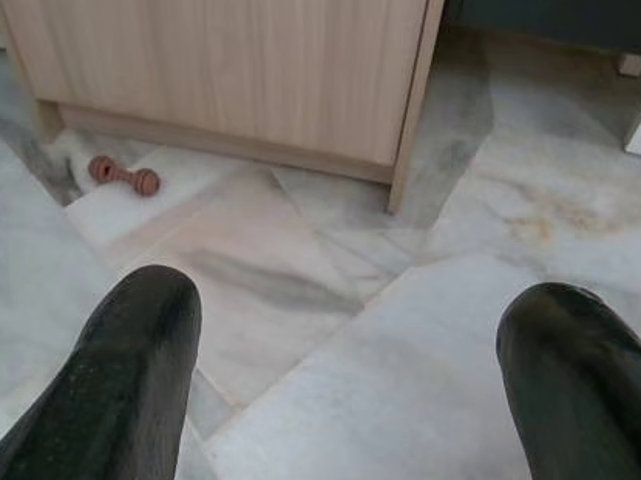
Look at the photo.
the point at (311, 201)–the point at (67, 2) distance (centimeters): 41.0
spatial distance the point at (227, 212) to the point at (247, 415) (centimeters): 32.3
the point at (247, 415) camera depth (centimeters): 70.9
